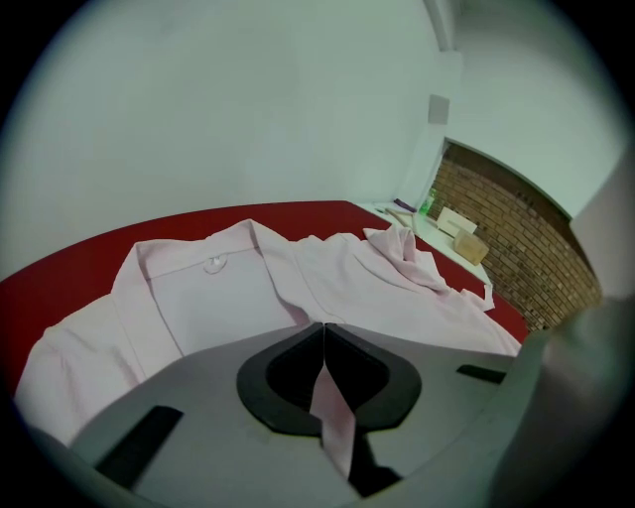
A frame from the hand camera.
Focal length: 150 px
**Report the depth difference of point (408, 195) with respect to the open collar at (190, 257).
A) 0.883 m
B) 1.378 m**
A

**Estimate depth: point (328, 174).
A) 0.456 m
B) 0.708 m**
A

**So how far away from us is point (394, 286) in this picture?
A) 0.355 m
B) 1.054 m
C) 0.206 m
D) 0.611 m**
C

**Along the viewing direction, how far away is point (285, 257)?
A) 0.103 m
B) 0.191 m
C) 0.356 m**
B

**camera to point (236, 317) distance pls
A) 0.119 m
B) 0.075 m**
A

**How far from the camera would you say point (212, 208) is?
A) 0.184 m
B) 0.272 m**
B

